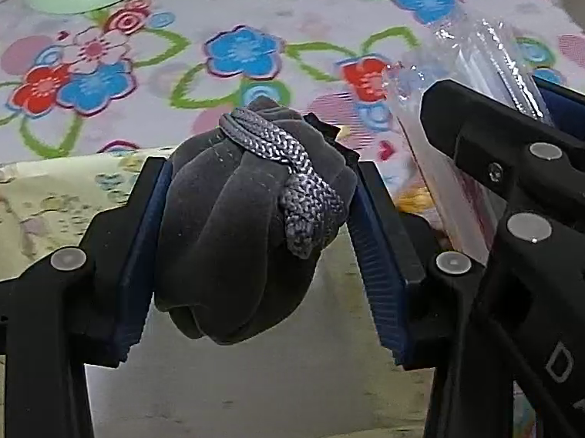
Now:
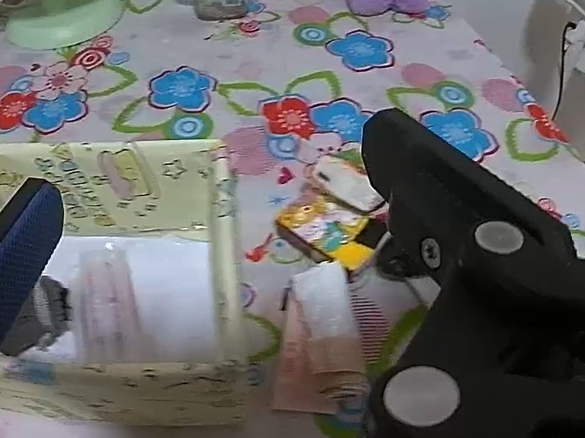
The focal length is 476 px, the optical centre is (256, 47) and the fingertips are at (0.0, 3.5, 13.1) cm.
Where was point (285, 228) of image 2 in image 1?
[409, 214]
